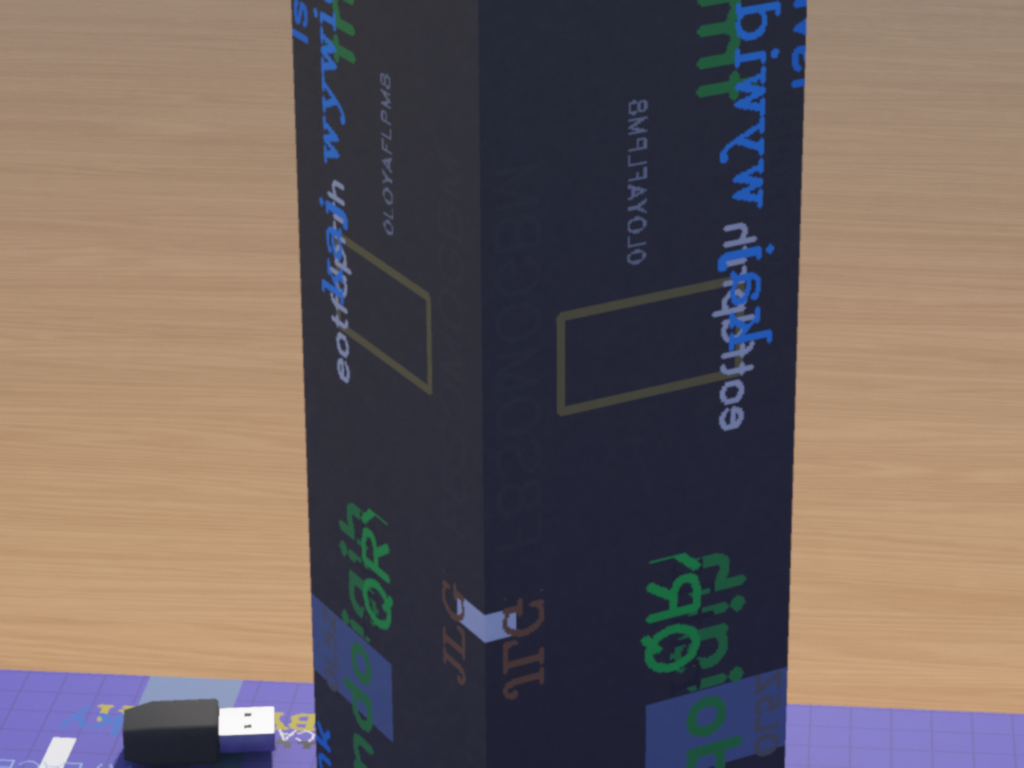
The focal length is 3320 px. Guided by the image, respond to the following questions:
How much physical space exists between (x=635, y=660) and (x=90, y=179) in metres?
3.06

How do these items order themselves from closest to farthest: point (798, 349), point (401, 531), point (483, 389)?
point (483, 389) < point (401, 531) < point (798, 349)

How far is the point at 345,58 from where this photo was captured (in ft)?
1.94

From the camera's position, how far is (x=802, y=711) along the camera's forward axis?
728 millimetres

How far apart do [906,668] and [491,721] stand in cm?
198.9

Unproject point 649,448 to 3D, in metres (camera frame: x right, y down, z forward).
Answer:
(0.024, 0.011, 0.589)

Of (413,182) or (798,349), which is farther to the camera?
(798,349)

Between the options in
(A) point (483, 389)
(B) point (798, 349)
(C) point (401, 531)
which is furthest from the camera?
(B) point (798, 349)

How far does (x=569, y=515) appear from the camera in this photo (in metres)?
0.59

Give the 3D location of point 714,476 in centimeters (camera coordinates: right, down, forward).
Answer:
(3.7, 1.7, 59.9)

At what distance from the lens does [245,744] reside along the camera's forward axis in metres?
0.71

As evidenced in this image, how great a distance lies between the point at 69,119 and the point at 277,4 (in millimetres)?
507

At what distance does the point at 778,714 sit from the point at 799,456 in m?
2.30

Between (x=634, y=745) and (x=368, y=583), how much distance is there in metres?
0.06

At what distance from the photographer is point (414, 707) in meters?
0.62

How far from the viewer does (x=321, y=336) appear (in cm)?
62.4

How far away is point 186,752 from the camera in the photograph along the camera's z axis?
27.76 inches

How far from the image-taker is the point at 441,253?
0.57m

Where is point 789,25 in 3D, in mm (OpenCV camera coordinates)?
(48, -62, 573)

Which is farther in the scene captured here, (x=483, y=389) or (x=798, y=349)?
(x=798, y=349)

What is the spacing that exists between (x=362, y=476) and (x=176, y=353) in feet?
8.36

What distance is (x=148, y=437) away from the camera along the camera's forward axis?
9.736 feet
